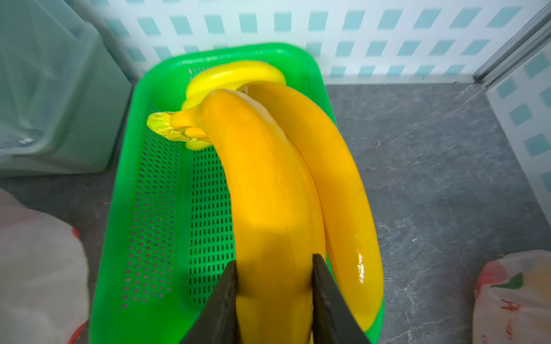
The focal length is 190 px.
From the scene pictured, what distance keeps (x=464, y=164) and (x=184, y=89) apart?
0.493m

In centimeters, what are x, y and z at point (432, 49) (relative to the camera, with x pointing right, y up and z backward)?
(32.3, 21.8, -38.4)

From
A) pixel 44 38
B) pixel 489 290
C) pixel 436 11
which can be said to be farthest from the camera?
pixel 436 11

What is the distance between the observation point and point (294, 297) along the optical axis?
0.263 feet

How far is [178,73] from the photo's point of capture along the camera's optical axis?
0.317 m

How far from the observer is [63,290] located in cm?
27.3

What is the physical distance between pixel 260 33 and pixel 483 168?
0.445 meters

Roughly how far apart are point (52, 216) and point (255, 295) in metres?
0.421

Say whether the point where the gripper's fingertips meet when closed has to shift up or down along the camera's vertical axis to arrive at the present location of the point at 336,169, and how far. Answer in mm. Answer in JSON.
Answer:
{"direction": "up", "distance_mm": 49}

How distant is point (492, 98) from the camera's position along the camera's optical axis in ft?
1.285

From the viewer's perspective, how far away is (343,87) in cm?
39.4

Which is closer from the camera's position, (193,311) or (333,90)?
(193,311)

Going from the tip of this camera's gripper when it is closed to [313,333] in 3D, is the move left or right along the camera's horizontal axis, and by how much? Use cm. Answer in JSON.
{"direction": "right", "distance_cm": 1.7}

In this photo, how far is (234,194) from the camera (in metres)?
0.094

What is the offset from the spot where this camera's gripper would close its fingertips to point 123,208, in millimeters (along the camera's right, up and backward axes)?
(-168, 6, -123)

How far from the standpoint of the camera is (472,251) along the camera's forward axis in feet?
0.890

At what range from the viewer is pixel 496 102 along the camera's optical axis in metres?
0.386

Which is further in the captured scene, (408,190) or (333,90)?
(333,90)

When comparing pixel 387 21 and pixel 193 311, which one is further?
pixel 387 21

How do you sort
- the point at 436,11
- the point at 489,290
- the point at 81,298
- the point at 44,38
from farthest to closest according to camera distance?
the point at 436,11 > the point at 81,298 > the point at 44,38 > the point at 489,290

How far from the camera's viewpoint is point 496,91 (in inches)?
15.64

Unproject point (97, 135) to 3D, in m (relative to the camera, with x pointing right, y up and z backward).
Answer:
(-0.285, 0.048, -0.315)

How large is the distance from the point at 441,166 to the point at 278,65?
31.6 centimetres

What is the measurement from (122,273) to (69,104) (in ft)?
0.755

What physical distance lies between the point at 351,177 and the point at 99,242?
14.71 inches

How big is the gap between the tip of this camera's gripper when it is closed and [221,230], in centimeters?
21.5

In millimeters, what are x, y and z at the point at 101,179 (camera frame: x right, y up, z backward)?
(-296, -21, -335)
